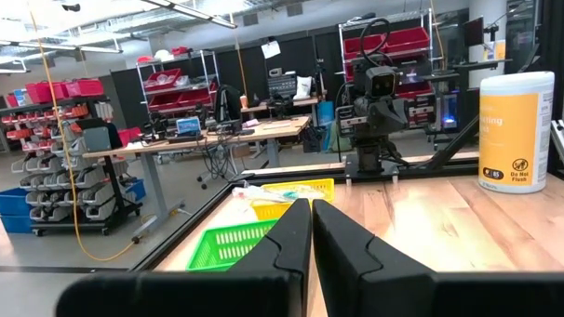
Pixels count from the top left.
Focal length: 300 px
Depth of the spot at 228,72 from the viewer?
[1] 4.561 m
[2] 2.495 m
[1]
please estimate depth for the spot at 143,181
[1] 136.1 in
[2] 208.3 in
[1]
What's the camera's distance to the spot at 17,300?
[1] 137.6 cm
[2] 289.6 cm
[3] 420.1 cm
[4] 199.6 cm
[4]
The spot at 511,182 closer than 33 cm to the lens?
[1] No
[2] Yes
[1]
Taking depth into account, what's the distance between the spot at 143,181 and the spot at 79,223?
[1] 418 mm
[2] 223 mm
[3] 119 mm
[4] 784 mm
[4]
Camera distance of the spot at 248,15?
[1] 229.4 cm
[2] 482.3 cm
[2]
